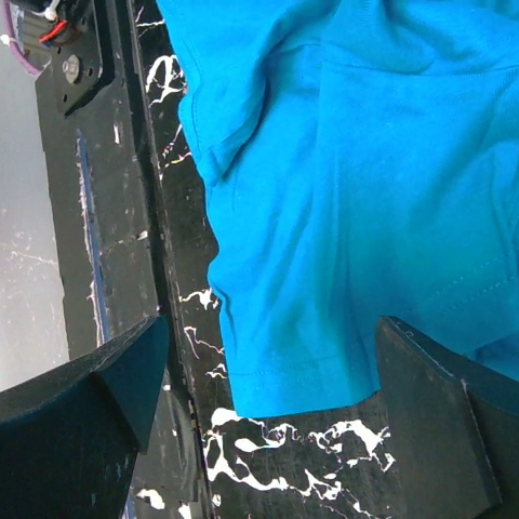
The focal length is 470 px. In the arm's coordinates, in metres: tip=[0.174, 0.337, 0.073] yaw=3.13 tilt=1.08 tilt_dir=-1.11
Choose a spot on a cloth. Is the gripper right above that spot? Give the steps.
Cloth: pixel (462, 154)
Where the gripper would land: (330, 311)
Gap right in the picture ≈ 0.055 m
Gap up in the picture ≈ 0.050 m
Picture right, in the arm's axes = (cos(yaw), sin(yaw)) = (cos(3.13), sin(3.13)) = (-1.000, 0.012)
Picture up, in the arm's axes = (-sin(yaw), cos(yaw)) = (-0.012, -1.000)
Move = gap right × picture right + gap up × picture up = 0.055 × (-1.000, 0.012) + 0.050 × (-0.012, -1.000) = (-0.056, -0.049) m
Goal = tip + move = (0.174, 0.337) + (-0.056, -0.049) = (0.118, 0.288) m
Length of the move = √((-0.056)² + (-0.049)²) = 0.074 m
Lined up (within 0.02 m)? 0.074 ≥ 0.02, so no
